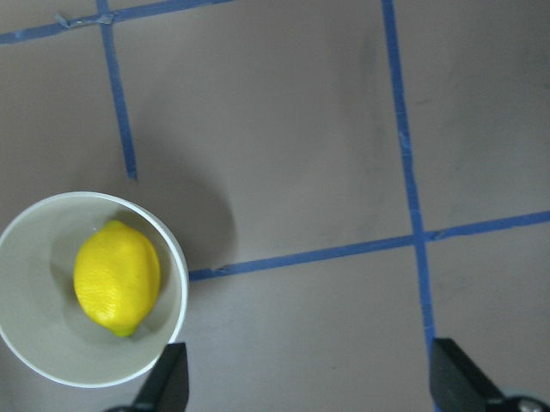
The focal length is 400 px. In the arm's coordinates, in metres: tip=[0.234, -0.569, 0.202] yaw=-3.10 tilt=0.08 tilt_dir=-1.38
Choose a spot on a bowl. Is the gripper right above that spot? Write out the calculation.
Bowl: pixel (46, 330)
Spot straight below the gripper: (293, 261)
Error right in the image ≈ -0.206 m
Error up in the image ≈ -0.048 m
Image right, in the arm's axes = (cos(yaw), sin(yaw)) = (cos(-3.10), sin(-3.10)) = (-0.999, -0.042)
Image up, in the arm's axes = (-sin(yaw), cos(yaw)) = (0.042, -0.999)
Move = error right × image right + error up × image up = -0.206 × (-0.999, -0.042) + (-0.048) × (0.042, -0.999) = (0.204, 0.057) m
New position = tip + move = (0.234, -0.569) + (0.204, 0.057) = (0.438, -0.512) m
Distance to move = √(0.204² + 0.057²) = 0.212 m
Lined up (within 0.02 m)? 0.212 ≥ 0.02, so no
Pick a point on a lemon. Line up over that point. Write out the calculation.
Lemon: pixel (117, 266)
Spot straight below the gripper: (293, 261)
Error right in the image ≈ -0.138 m
Error up in the image ≈ 0.008 m
Image right, in the arm's axes = (cos(yaw), sin(yaw)) = (cos(-3.10), sin(-3.10)) = (-0.999, -0.042)
Image up, in the arm's axes = (-sin(yaw), cos(yaw)) = (0.042, -0.999)
Move = error right × image right + error up × image up = -0.138 × (-0.999, -0.042) + 0.008 × (0.042, -0.999) = (0.138, -0.002) m
New position = tip + move = (0.234, -0.569) + (0.138, -0.002) = (0.372, -0.571) m
Distance to move = √(0.138² + (-0.002)²) = 0.138 m
Lined up before the move (within 0.02 m)? 0.138 ≥ 0.02, so no
